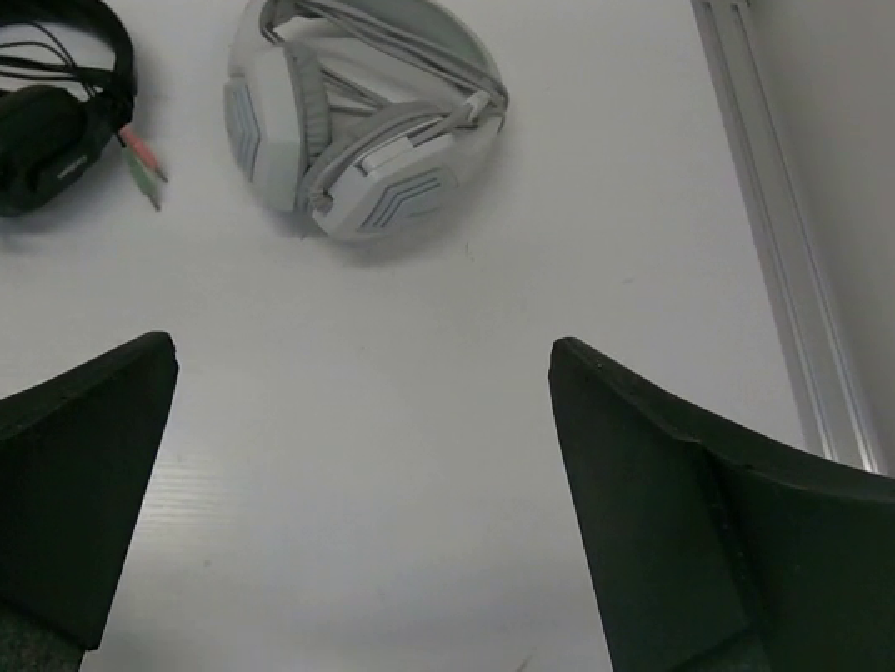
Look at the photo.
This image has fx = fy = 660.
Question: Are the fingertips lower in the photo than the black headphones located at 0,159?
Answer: yes

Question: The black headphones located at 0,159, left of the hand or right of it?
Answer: left

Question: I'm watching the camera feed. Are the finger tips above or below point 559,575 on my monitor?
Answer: above

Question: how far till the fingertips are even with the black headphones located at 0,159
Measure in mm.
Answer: ~204 millimeters

